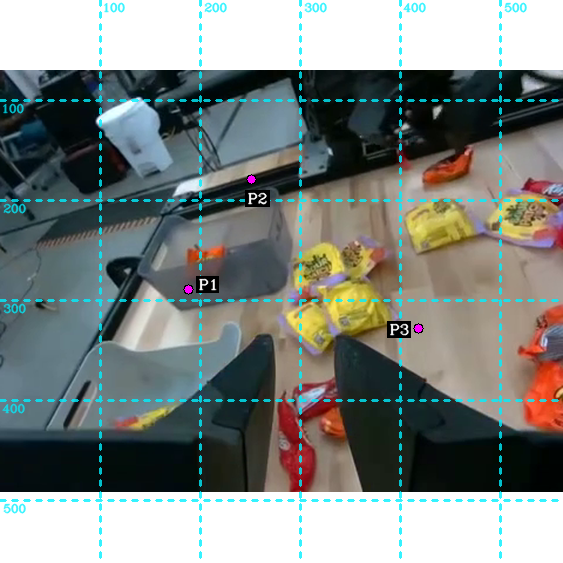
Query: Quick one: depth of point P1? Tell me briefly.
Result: The camera is separated from point P1 by 508 millimeters.
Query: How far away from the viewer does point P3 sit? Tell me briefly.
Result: Looking through the camera, point P3 is about 386 millimeters away.
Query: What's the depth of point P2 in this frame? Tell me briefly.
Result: Relative to the camera, point P2 sits at a depth of 727 millimeters.
